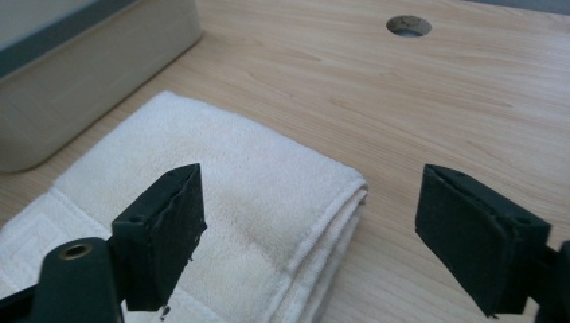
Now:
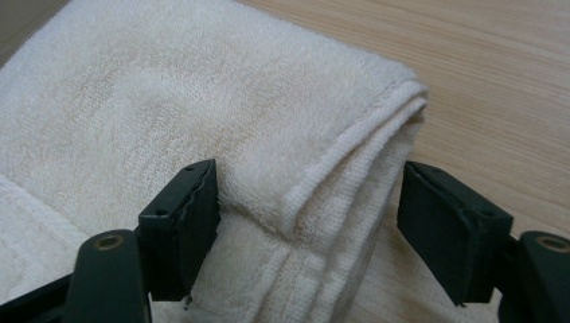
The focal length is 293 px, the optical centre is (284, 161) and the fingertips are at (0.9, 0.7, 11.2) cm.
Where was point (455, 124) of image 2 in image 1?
[391, 199]
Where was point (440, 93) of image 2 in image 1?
[383, 177]
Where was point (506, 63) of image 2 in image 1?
[425, 158]
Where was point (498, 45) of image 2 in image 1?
[421, 144]
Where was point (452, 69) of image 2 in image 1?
[393, 159]
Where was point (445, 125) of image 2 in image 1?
[385, 200]
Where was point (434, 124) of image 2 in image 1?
[378, 198]
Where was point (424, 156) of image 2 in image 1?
[371, 221]
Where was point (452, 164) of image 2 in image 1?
[389, 227]
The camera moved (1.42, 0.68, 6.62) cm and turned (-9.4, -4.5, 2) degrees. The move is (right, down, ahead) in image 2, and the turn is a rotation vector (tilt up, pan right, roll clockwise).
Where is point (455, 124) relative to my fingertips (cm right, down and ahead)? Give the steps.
Same point in image 1: (391, 199)
Lens distortion: small
With the camera's turn undone = (391, 199) rotated by (9.4, 4.5, -2) degrees = (418, 147)
Disparity in x = 418 - 455 = -37 px
Pixels from centre = 418 - 284 = 134 px
Depth = (focal length * move right - pixels from centre * move ahead) / disparity = (293 * 1.42 - 134 * 6.62) / (-37) = (416.06 - 887.08) / (-37) = -471.02 / (-37) = 12.7 cm
Right of the camera = (x - centre x) * depth / focal length = (455 - 284) * 12.7 / 293 = 7.4 cm
Down from the camera = (y - centre y) * depth / focal length = (124 - 161) * 12.7 / 293 = -1.6 cm
From the fingertips = (right, down, depth) - fingertips = (7.4, -1.6, 12.7) - (0.9, 0.7, 11.2) = (6.5, -2.3, 1.5) cm
Would closing now pinch that exact spot? no
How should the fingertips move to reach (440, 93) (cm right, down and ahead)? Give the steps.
Same point in image 1: (383, 177)
Lens distortion: small
With the camera's turn undone = (383, 177) rotated by (9.4, 4.5, -2) degrees = (410, 125)
Disparity in y = 125 - 93 = 32 px
Pixels from centre = 125 - 161 = -36 px
Depth = (focal length * move down - pixels from centre * move ahead) / disparity = (293 * 0.68 - (-36) * 6.62) / 32 = (199.24 - (-238.32)) / 32 = 437.56 / 32 = 13.7 cm
Right of the camera = (x - centre x) * depth / focal length = (440 - 284) * 13.7 / 293 = 7.3 cm
Down from the camera = (y - centre y) * depth / focal length = (93 - 161) * 13.7 / 293 = -3.2 cm
From the fingertips = (right, down, depth) - fingertips = (7.3, -3.2, 13.7) - (0.9, 0.7, 11.2) = (6.4, -3.9, 2.5) cm
Would closing now pinch that exact spot? no
